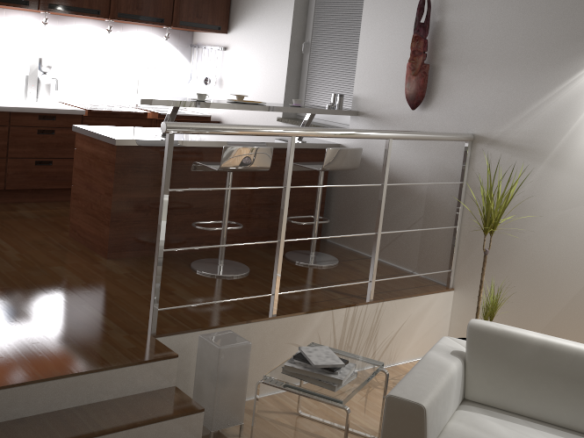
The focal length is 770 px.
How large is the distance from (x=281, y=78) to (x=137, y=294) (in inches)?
112

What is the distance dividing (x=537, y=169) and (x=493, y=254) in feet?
2.08

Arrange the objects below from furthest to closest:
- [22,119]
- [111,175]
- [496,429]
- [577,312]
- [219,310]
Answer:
[22,119] > [111,175] > [577,312] > [219,310] > [496,429]

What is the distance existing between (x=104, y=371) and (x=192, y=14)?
4.29m

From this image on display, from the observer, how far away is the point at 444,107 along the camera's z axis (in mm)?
5233

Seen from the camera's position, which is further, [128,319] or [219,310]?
[219,310]

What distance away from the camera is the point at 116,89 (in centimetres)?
725

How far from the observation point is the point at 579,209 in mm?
4531

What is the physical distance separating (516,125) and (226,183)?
187 cm

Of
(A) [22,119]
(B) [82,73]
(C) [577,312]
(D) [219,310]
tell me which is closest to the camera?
(D) [219,310]

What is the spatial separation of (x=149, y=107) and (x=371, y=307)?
12.0 feet

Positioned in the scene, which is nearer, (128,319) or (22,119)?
(128,319)

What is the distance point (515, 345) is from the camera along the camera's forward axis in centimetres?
358

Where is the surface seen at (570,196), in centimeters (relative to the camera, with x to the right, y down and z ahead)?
(163, -14, 457)

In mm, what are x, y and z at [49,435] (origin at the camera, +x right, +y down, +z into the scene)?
(-948, 841, 3086)

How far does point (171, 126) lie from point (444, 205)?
7.73 ft

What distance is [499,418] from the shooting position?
11.5 ft

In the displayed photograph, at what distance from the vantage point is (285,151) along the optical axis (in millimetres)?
5739

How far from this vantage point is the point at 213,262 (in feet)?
16.9

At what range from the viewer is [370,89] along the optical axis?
577 centimetres

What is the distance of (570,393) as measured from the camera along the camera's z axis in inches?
136

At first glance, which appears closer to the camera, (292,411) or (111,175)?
(292,411)

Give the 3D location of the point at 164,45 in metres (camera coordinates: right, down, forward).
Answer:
(-1.26, -1.72, 7.46)
